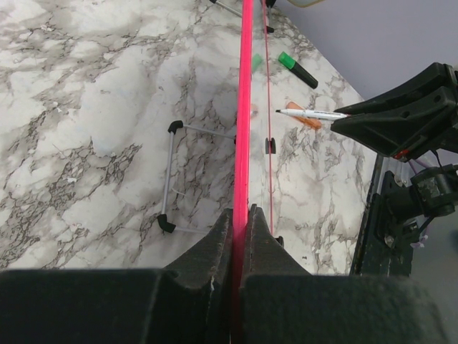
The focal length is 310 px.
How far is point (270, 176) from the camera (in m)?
0.50
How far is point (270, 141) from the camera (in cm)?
53.0
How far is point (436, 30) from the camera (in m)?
0.68
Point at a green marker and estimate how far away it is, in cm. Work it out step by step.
Position in the image: (286, 60)
Edges: (280, 55), (316, 86)
Size in pixels = √((316 - 280)² + (86 - 55)²) = 48 px
Physical size ≈ 10.5 cm
Distance = focal length · physical size / size in pixels = 310 · 10.5 / 48 = 67.8 cm
